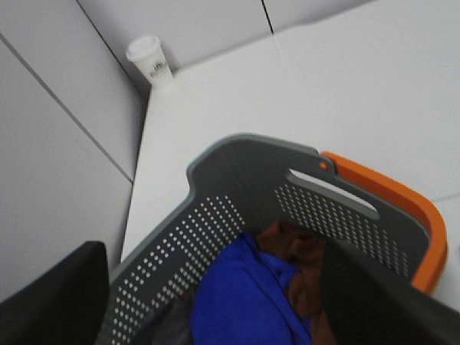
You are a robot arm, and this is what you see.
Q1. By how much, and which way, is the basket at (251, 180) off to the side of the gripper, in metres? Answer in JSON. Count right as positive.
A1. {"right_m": 0.053}

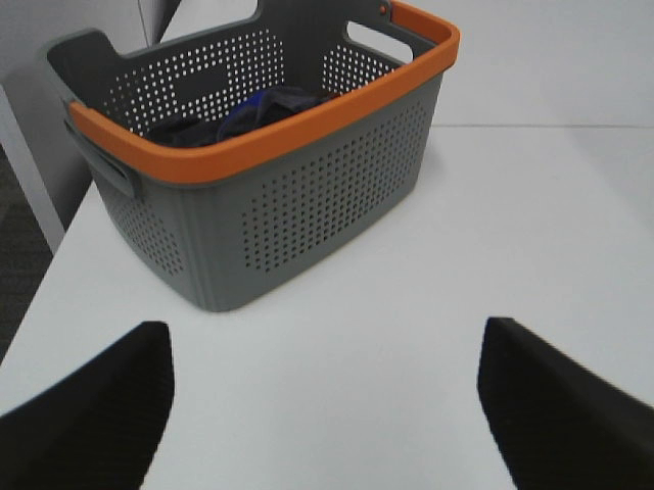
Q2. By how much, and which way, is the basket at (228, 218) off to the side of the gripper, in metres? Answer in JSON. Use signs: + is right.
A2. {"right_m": -0.074}

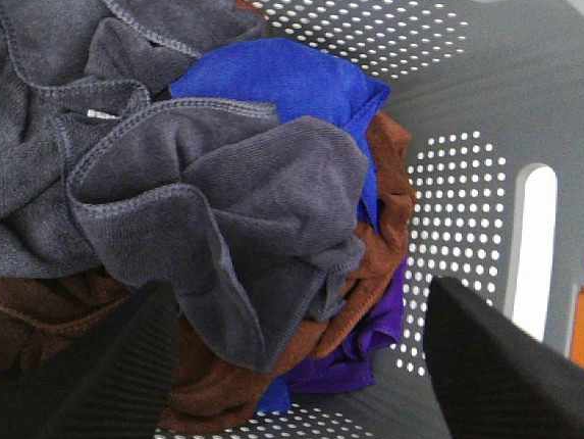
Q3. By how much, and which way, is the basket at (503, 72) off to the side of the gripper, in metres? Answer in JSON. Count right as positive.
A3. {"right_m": 0.134}

